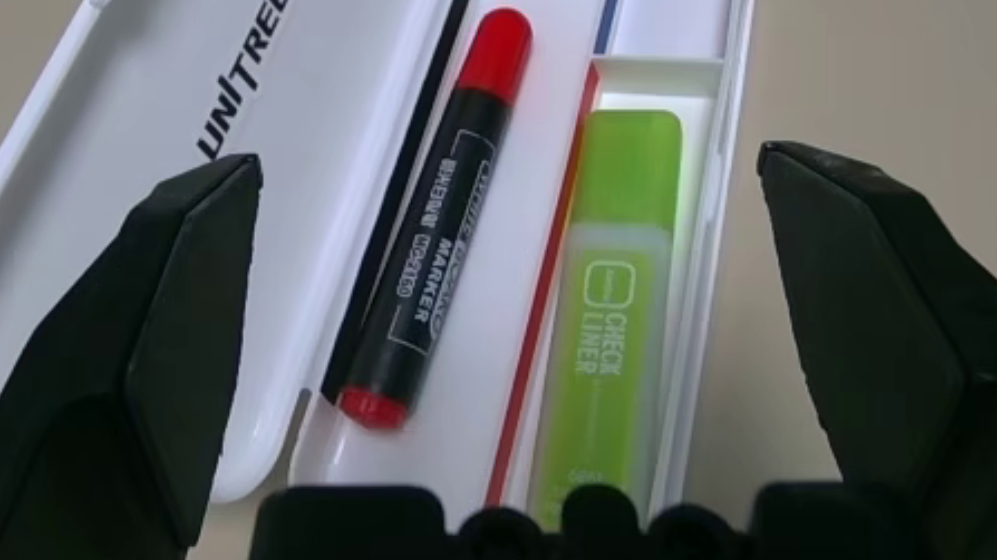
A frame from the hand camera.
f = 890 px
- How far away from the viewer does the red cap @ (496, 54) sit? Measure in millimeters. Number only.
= 254
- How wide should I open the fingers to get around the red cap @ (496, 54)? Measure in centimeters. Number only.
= 1.6
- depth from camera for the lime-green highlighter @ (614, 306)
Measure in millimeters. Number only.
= 204
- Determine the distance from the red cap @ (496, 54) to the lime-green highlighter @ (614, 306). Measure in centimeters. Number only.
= 8.4
